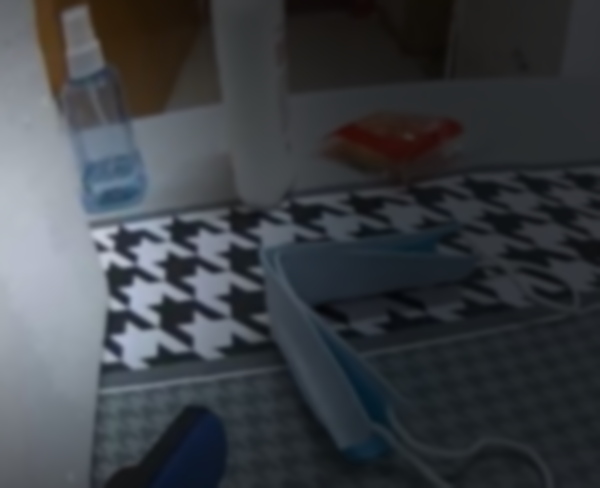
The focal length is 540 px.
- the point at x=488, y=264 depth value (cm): 25.9
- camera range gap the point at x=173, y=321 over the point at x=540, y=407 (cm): 6.4
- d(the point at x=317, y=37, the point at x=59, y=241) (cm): 314.4
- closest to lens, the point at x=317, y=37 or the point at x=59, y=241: point at x=59, y=241
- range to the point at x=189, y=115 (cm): 44.0
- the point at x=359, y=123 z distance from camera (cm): 34.9
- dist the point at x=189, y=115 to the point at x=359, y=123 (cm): 16.4
